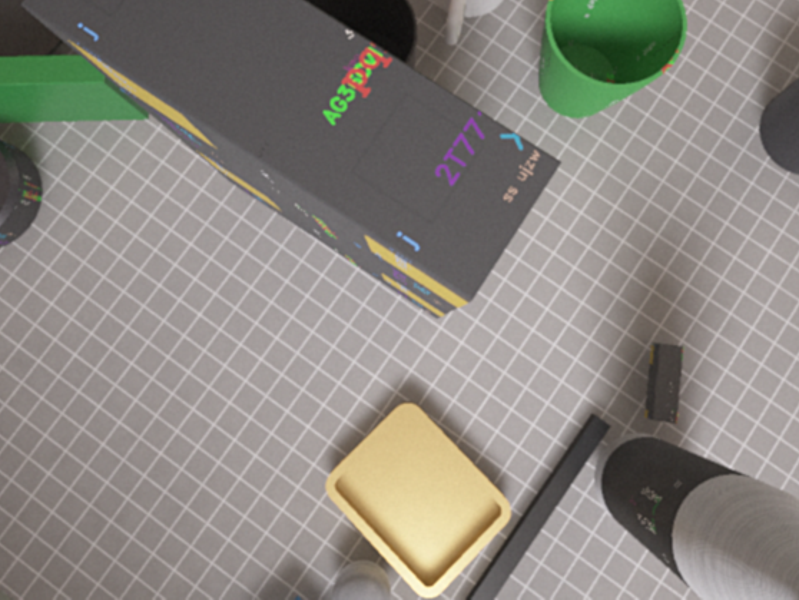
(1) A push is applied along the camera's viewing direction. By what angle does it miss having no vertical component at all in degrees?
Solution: 87
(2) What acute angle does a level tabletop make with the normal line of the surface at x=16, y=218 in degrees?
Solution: 1
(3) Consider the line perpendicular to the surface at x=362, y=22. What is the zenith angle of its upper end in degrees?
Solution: 85
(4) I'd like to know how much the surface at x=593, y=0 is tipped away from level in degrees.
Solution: 81
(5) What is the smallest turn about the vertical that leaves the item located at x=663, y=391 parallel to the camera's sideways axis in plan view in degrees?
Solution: 81
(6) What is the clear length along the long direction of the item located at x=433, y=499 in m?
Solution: 0.096
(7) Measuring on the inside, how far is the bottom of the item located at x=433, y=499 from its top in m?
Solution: 0.012
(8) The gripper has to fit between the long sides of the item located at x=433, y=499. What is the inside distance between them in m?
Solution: 0.074
